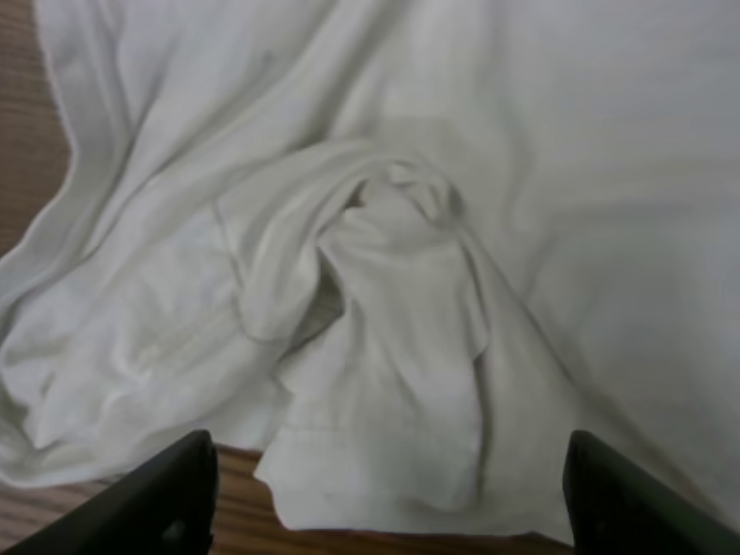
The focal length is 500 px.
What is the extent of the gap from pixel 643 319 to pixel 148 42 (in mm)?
213

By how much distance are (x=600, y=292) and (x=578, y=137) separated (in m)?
0.06

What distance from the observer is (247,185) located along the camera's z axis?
184 millimetres

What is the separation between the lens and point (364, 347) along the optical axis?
0.18 m

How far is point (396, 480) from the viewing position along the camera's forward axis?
19.5 centimetres

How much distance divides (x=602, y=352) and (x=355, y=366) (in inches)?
3.88

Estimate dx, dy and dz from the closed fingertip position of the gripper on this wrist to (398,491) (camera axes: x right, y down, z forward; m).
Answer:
(0.007, 0.050, 0.100)

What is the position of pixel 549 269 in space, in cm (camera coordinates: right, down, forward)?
(7.0, -0.3, 19.1)

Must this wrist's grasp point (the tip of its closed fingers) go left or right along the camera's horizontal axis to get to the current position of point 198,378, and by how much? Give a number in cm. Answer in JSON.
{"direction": "left", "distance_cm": 6.5}

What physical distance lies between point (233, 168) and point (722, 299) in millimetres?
199

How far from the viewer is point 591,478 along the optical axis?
0.08 m

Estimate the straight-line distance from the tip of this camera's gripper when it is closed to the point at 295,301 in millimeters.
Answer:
91

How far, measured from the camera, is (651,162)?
0.619 feet

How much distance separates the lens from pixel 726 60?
0.610 feet

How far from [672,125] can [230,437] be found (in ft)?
0.69

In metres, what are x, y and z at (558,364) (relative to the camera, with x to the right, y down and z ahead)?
(0.076, 0.035, 0.196)

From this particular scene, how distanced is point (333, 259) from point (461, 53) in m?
0.09

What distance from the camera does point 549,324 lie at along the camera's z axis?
0.634 ft

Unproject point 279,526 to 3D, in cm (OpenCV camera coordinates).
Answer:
(-3.5, 9.8, 19.7)

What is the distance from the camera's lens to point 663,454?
19.9cm

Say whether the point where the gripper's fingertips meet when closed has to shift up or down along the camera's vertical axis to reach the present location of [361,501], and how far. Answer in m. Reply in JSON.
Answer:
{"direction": "down", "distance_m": 0.054}

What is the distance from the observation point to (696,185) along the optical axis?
0.19 m
